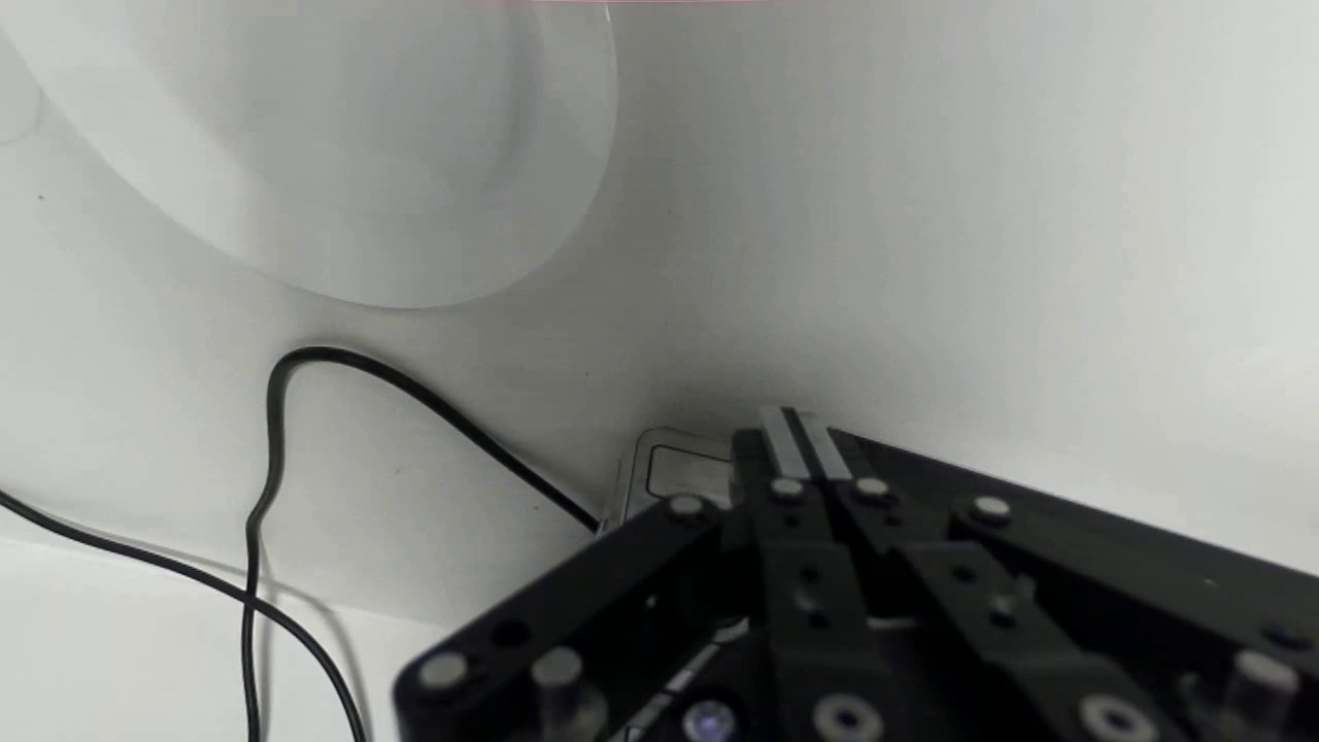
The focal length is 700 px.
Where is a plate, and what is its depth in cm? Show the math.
Pixel: (412, 242)
Edges: (98, 154), (609, 154)
Apparent size = 609 - 98 = 511 px
Real size ≈ 18.0 cm
Distance from the camera = focal length · real size / apparent size = 700 · 18.0 / 511 = 24.7 cm
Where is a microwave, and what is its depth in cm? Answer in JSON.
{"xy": [687, 471], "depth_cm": 30.6}
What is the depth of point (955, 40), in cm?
20.4
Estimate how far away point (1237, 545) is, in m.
0.358
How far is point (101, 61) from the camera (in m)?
0.231
